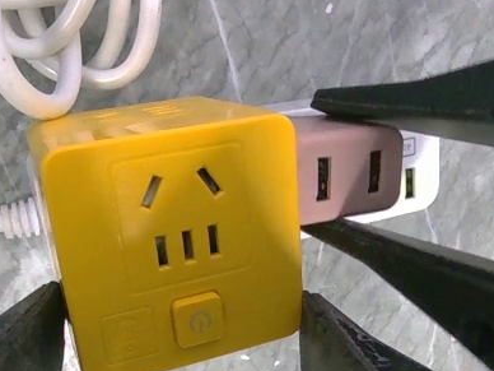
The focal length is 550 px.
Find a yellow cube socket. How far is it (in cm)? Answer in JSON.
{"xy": [167, 175], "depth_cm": 12.2}
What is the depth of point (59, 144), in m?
0.115
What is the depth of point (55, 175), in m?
0.114
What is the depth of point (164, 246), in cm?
12.6
